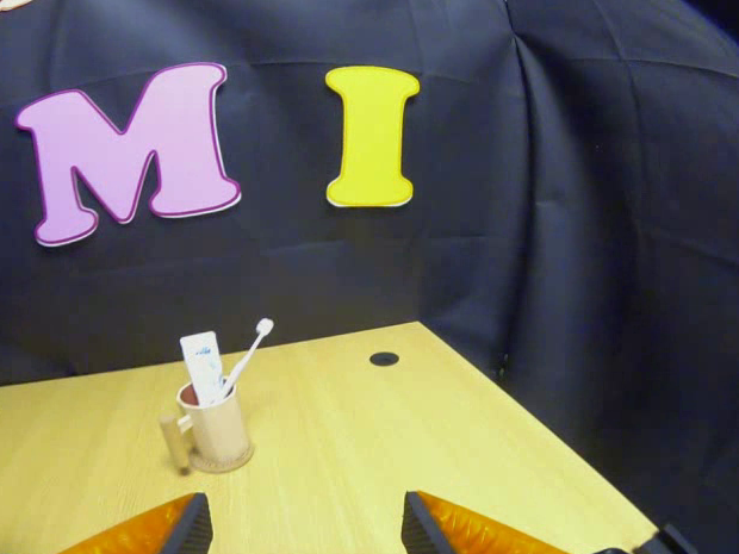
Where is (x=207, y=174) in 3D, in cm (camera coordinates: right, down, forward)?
(-25.2, -19.9, 56.5)

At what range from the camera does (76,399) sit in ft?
1.707

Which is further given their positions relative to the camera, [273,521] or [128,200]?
[128,200]

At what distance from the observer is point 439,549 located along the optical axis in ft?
0.290

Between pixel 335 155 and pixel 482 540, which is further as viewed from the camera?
pixel 335 155

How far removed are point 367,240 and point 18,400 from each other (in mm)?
802

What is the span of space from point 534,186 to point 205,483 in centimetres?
80.7

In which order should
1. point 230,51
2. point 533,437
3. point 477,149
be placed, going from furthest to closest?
1. point 477,149
2. point 230,51
3. point 533,437

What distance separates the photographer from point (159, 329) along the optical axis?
0.632m

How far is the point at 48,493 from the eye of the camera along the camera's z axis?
0.281m

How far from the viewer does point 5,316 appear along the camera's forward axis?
18.96 inches

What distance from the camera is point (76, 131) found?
1.456 feet

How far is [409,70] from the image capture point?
61.9cm

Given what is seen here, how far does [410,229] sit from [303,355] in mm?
346

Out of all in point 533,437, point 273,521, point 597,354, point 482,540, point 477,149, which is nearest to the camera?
point 482,540

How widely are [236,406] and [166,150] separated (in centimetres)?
46.0

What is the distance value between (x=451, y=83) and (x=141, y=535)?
81.5 cm

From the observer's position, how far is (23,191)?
0.431 metres

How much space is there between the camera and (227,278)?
64.7cm

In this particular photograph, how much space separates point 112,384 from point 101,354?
74 millimetres

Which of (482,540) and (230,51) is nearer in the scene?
(482,540)

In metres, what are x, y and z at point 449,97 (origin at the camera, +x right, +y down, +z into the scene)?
(0.170, -0.400, 0.661)

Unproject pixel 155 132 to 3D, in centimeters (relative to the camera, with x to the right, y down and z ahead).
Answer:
(-32.2, -27.9, 50.5)
